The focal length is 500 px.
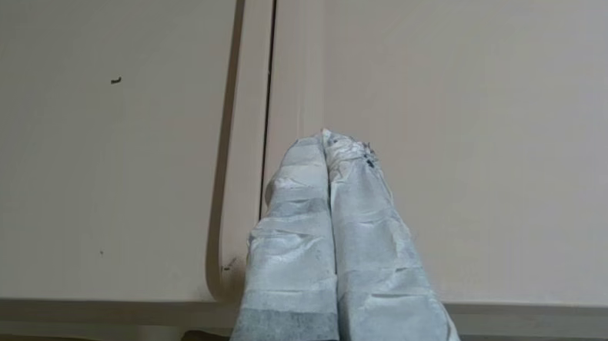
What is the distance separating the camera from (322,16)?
0.294 metres

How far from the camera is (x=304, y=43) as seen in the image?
0.278m

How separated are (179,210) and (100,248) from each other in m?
0.039

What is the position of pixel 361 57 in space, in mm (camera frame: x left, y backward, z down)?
(-32, -277, -63)

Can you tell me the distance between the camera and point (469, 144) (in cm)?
24.7

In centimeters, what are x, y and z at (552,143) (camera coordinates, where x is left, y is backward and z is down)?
(-12.1, -24.6, -1.3)

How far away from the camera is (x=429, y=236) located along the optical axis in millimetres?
222

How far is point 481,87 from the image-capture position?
265 millimetres

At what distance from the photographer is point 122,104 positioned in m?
0.264

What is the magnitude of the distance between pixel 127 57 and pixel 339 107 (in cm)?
12.6

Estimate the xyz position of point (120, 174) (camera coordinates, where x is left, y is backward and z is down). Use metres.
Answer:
(0.091, -0.241, 0.002)

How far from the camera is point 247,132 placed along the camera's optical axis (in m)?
0.246

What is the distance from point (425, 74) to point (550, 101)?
64 mm

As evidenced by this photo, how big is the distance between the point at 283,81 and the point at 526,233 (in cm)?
13.8

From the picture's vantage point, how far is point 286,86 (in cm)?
26.2

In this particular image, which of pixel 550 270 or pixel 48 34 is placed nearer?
pixel 550 270

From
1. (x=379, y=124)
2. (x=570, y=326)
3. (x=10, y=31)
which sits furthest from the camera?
(x=10, y=31)

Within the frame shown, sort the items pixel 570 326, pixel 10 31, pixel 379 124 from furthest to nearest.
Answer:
1. pixel 10 31
2. pixel 379 124
3. pixel 570 326

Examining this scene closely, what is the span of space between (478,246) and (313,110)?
0.337 feet

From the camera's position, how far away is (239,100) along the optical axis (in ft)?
0.842

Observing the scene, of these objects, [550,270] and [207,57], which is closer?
[550,270]

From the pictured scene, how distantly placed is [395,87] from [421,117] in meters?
0.023
